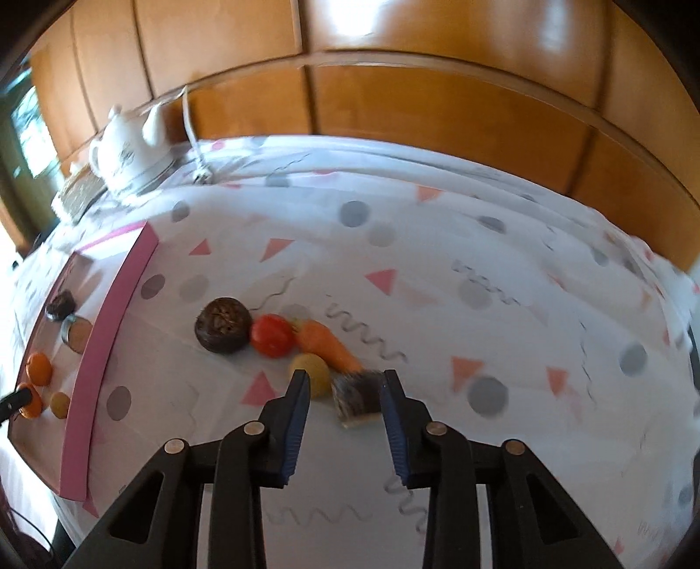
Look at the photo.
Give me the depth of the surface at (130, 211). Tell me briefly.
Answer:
From the lens, the surface at (130, 211) is about 30.3cm away.
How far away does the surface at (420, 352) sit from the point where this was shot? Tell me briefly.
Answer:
The surface at (420, 352) appears at a camera distance of 17.8cm.
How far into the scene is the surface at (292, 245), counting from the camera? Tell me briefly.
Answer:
Seen from the camera, the surface at (292, 245) lies at a depth of 24.1cm.
